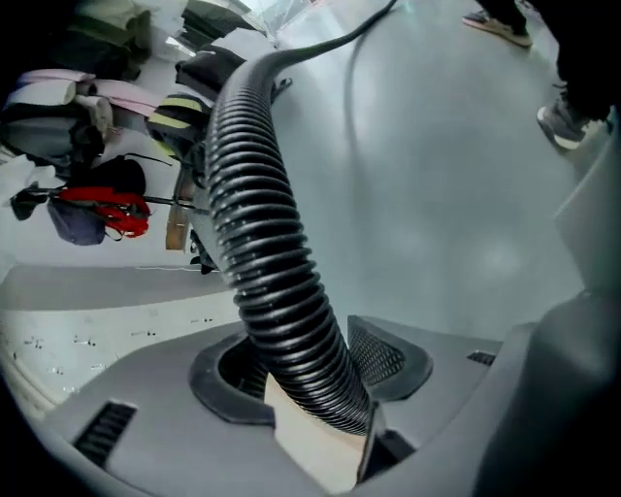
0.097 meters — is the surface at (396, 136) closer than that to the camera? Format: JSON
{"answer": false}

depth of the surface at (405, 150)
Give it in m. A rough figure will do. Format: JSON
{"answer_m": 0.23}

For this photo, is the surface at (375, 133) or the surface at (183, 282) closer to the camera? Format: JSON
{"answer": "surface at (375, 133)"}

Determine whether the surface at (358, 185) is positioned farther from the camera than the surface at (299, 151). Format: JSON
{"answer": false}

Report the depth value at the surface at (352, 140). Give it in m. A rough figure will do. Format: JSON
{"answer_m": 0.29}

